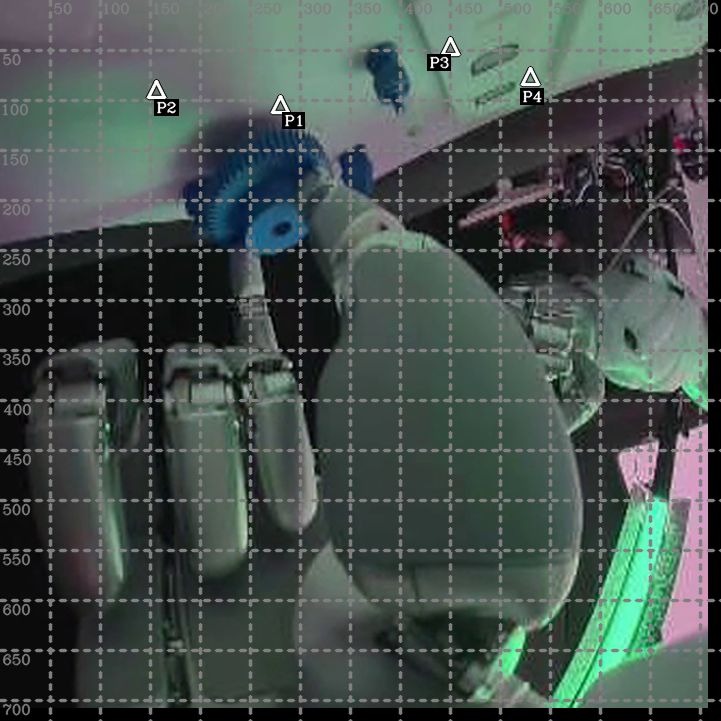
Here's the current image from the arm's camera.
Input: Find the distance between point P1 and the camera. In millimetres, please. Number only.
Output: 98
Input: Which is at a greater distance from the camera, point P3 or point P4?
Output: point P4
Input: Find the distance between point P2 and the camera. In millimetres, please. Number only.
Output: 59
